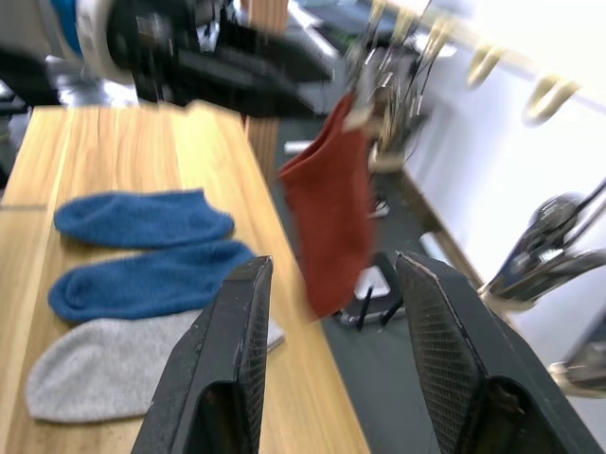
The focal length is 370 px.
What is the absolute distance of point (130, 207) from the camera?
0.415m

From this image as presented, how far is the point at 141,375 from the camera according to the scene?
0.964 feet

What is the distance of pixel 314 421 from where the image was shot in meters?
0.294

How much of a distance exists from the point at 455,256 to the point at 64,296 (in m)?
1.302

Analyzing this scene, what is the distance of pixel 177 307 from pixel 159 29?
233 mm

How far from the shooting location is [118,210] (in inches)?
16.03

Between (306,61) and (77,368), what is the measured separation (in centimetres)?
28.0

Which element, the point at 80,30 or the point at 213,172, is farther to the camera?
the point at 213,172

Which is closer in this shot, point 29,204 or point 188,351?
point 188,351

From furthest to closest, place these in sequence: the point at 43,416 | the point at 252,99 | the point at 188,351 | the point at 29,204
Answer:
the point at 29,204 → the point at 43,416 → the point at 252,99 → the point at 188,351

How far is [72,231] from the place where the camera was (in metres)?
0.374

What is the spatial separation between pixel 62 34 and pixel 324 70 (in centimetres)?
14.2

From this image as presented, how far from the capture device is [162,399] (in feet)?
0.192

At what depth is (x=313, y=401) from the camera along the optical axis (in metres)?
0.304

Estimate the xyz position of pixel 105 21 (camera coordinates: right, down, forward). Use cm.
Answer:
(-9.7, -9.9, 17.8)

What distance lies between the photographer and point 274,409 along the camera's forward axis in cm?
29.6

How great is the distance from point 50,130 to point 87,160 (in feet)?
0.330

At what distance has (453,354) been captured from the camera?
68 mm

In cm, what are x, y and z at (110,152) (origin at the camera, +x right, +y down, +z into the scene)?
(-27.0, -10.1, 51.2)

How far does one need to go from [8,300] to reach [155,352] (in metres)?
0.145

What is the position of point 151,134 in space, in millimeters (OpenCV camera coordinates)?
(-231, -136, 556)

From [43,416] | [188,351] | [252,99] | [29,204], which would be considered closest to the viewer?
[188,351]

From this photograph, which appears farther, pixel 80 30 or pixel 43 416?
pixel 43 416
